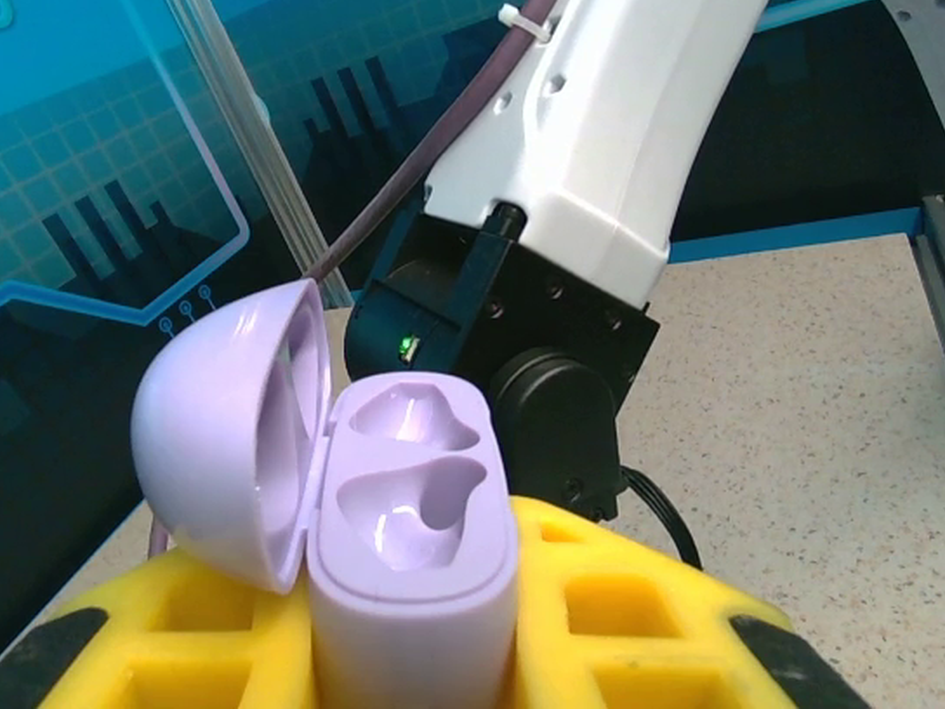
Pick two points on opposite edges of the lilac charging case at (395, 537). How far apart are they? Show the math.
True size ≈ 4.3 cm
Endpoints: (191, 325), (508, 654)
Size in the image = √((508 − 191)² + (654 − 325)²) = 457 px
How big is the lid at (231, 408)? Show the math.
True size ≈ 2.7 cm
Endpoints: (231, 304), (231, 574)
Size in the image = 574 − 304 = 270 px
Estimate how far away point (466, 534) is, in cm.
6.2
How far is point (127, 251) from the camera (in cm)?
76.8
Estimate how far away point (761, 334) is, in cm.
56.1
